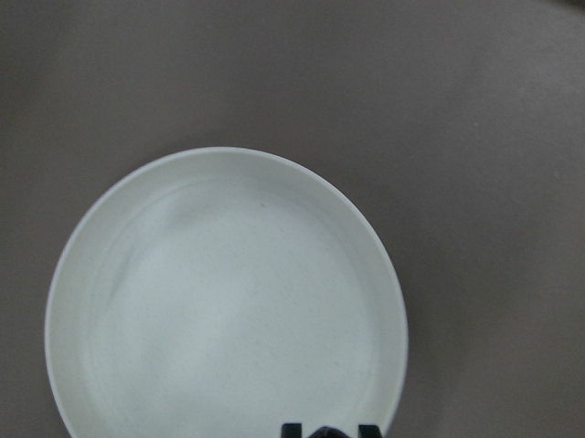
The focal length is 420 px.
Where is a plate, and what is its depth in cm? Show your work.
Pixel: (226, 303)
Opposite edges: (49, 292), (400, 292)
Apparent size = 400 - 49 = 351 px
Physical size ≈ 19.8 cm
Depth = focal length · physical size / apparent size = 420 · 19.8 / 351 = 23.7 cm
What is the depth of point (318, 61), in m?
0.264
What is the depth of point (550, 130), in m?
0.243
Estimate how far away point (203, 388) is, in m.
0.249
